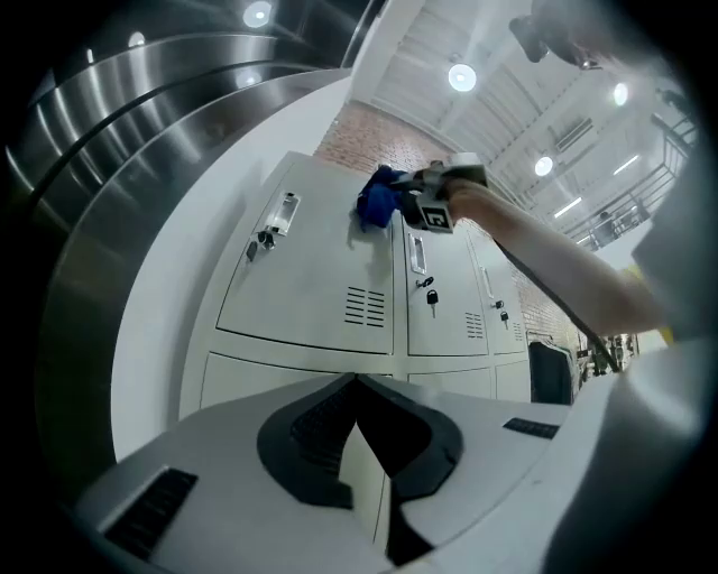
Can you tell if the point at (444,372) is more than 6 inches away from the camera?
Yes.
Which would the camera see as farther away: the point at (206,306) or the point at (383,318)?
The point at (383,318).
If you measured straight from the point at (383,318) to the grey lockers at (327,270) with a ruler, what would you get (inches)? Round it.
5 inches.
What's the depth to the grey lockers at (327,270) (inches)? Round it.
10 inches.
